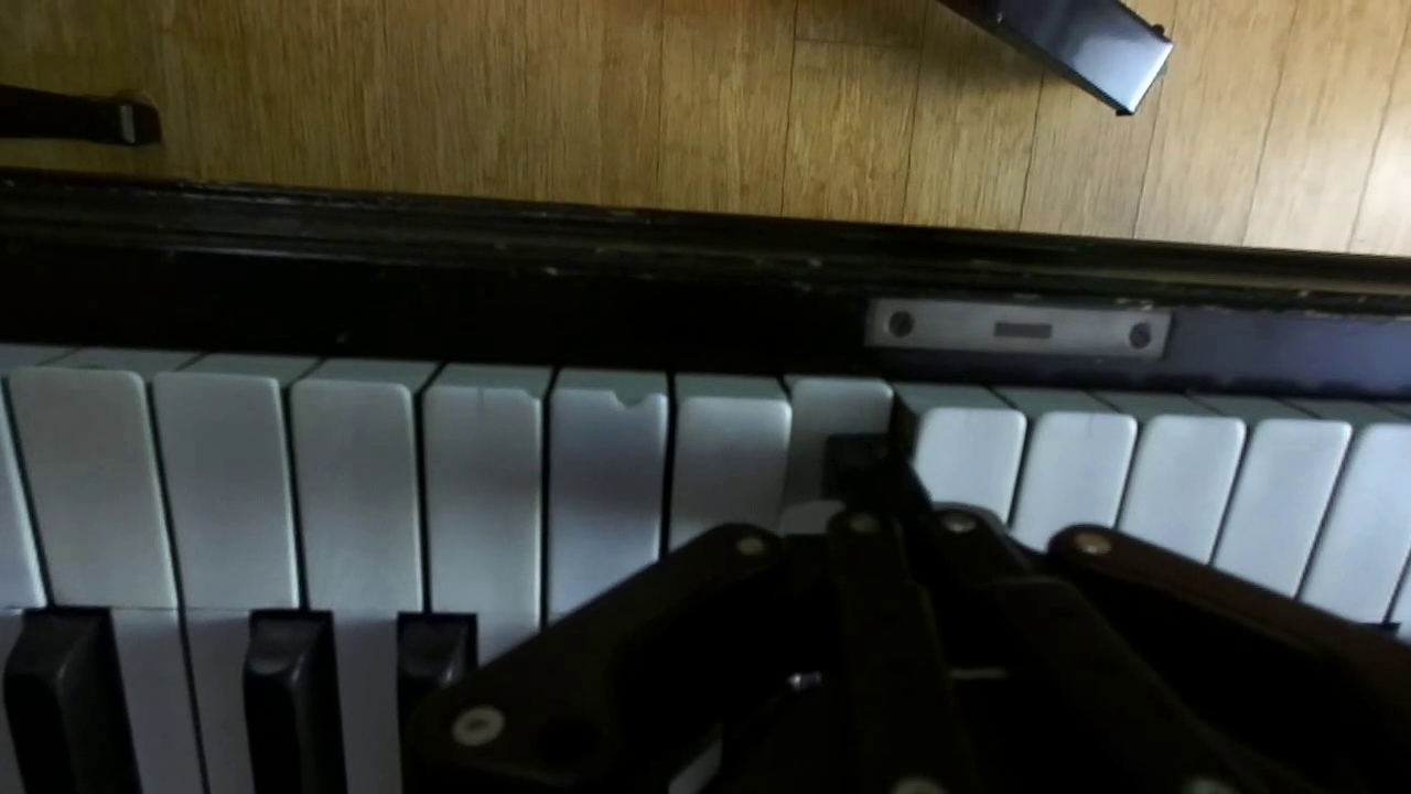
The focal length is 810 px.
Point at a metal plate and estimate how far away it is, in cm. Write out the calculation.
Position in the image: (1020, 330)
Endpoints: (868, 321), (1166, 335)
Size in the image = sqrt((1166 - 868)^2 + (335 - 321)^2) = 298 px
True size ≈ 6.8 cm
Distance from the camera = focal length * true size / size in the image = 810 * 6.8 / 298 = 18.5 cm
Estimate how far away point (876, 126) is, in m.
0.873
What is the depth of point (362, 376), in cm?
15.2
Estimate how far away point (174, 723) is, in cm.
16.5
